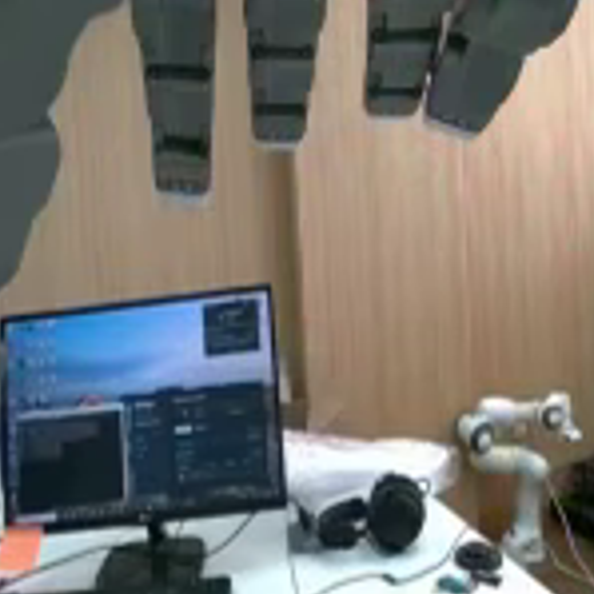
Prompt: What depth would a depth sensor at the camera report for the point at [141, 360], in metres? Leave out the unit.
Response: 1.06

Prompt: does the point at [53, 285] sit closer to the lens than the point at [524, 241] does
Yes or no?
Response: Yes.

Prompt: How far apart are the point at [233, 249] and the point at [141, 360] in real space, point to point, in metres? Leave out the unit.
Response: 1.64

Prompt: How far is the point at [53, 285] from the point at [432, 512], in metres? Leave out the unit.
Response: 1.99

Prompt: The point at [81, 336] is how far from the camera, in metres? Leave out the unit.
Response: 1.05

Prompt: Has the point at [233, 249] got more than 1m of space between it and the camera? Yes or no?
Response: Yes.

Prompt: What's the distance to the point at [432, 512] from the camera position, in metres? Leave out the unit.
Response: 1.20

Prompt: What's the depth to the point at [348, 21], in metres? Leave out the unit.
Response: 2.70

